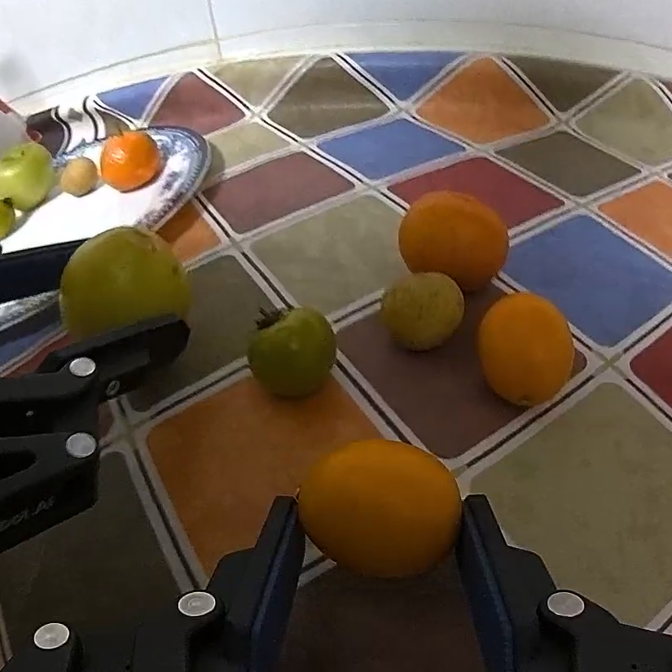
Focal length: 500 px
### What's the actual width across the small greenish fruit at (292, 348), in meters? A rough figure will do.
I'd put it at 0.03 meters.

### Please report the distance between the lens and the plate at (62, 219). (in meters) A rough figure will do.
It's roughly 0.27 meters from the lens.

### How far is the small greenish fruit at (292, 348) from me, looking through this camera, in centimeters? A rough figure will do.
Maybe 15 centimeters.

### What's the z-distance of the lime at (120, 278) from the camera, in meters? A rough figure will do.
0.14 meters from the camera.

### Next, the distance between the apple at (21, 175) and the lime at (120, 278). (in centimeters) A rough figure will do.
My estimate is 22 centimeters.

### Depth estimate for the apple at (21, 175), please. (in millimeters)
I'd estimate 259 millimeters.

